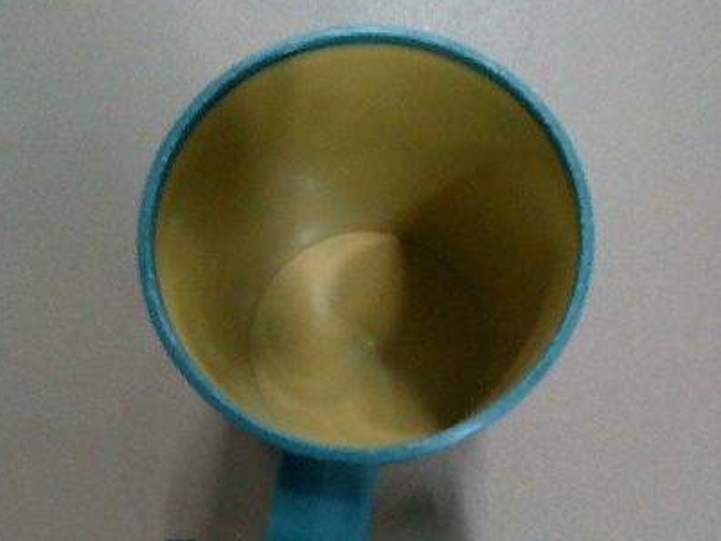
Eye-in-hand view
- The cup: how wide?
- 0.075 m
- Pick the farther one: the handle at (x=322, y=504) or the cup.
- The cup
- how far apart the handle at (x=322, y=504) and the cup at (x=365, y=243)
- 0.113 m
